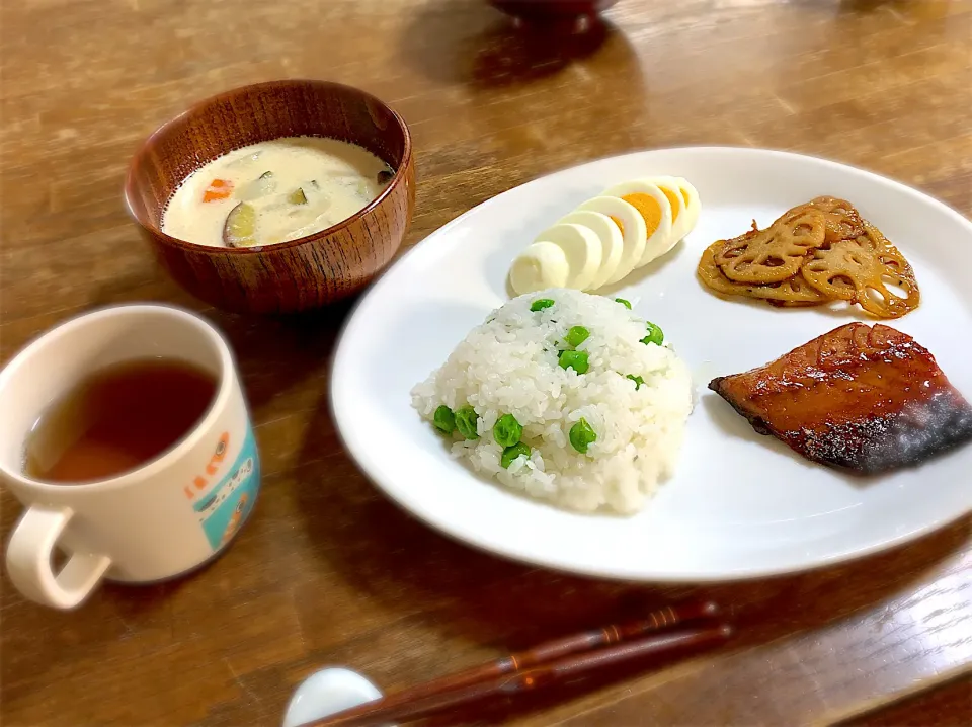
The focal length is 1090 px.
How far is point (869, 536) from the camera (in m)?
0.357
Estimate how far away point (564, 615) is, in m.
0.360
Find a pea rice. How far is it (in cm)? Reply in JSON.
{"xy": [564, 400], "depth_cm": 39.8}
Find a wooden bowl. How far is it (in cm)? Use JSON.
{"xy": [293, 258], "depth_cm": 39.3}
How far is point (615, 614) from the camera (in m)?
0.359
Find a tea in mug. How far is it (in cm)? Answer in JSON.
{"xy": [118, 419], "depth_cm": 37.4}
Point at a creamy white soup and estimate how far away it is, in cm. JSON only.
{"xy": [273, 191], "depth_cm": 45.0}
